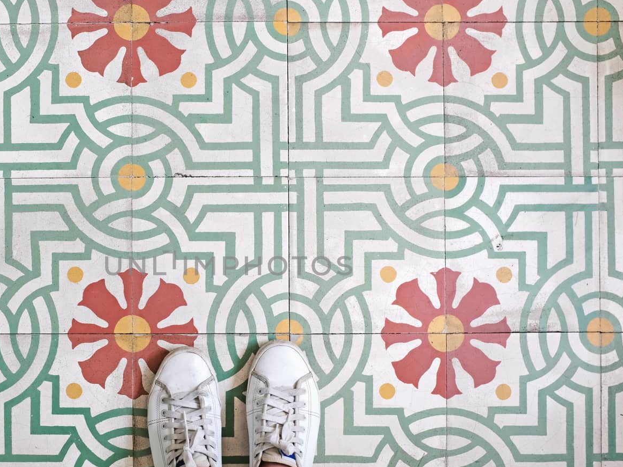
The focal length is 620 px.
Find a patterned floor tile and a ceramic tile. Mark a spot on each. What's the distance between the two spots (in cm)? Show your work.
Patterned floor tile: pixel (521, 100), depth: about 81.3 cm
Ceramic tile: pixel (211, 100), depth: about 81.5 cm
Gap in the image plane: about 40.7 cm
Depth gap = 81.5 - 81.3 = 0.2 cm
Total distance = sqrt(gap in the image plane^2 + depth gap^2) = sqrt(40.7^2 + 0.2^2) = 40.7 cm
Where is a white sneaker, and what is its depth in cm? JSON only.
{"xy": [282, 408], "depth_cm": 80.2}
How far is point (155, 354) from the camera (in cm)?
82.1
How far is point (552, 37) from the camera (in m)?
0.813
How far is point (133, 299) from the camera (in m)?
0.817
